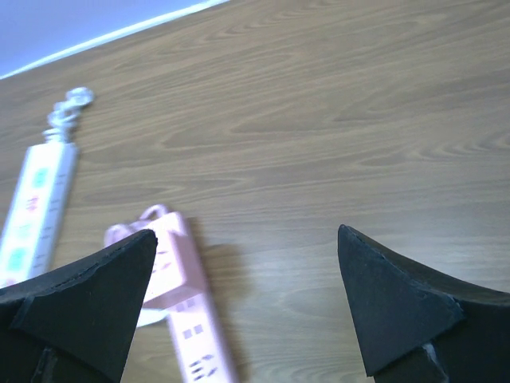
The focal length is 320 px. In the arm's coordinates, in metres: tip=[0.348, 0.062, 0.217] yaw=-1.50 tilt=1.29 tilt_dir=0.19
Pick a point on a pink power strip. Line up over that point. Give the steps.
Pink power strip: at (191, 327)
Spot straight below the gripper: (326, 280)
Offset right in the image: about -0.135 m
Offset up in the image: about -0.043 m
Image right, in the arm's axes = (cos(yaw), sin(yaw)) = (cos(-1.50), sin(-1.50)) = (0.071, -0.997)
Image up, in the arm's axes = (-sin(yaw), cos(yaw)) = (0.997, 0.071)
Move = offset right * image right + offset up * image up = -0.135 * (0.071, -0.997) + (-0.043) * (0.997, 0.071) = (-0.052, 0.132) m
New position = tip + move = (0.348, 0.062) + (-0.052, 0.132) = (0.296, 0.194) m
Distance to move = sqrt((-0.052)^2 + 0.132^2) = 0.142 m
Already lined up (within 0.02 m)? 0.142 >= 0.02, so no
